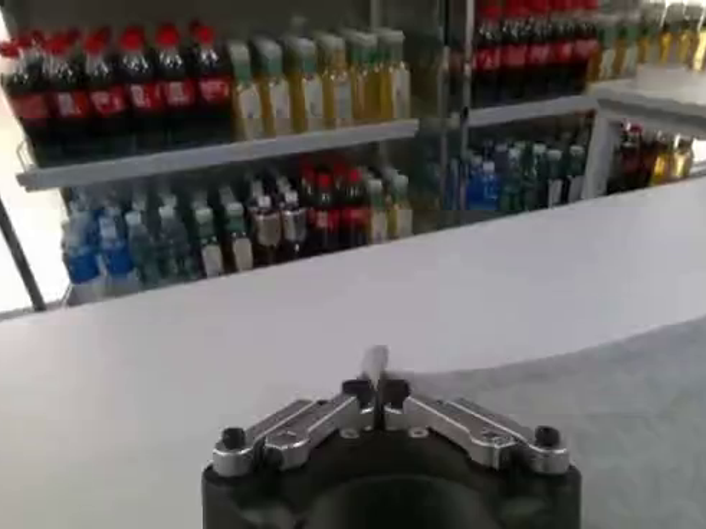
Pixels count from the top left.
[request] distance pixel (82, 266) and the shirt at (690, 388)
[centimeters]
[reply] 114.8 centimeters.
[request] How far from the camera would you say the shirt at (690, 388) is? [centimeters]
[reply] 25.0 centimeters.
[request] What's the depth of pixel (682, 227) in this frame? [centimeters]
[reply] 42.2 centimeters.
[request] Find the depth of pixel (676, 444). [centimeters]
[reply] 22.0 centimeters.
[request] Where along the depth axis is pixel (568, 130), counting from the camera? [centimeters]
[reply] 153.8 centimeters.
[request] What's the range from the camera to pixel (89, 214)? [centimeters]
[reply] 115.8 centimeters.
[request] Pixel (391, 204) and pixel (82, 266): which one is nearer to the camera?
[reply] Pixel (82, 266).
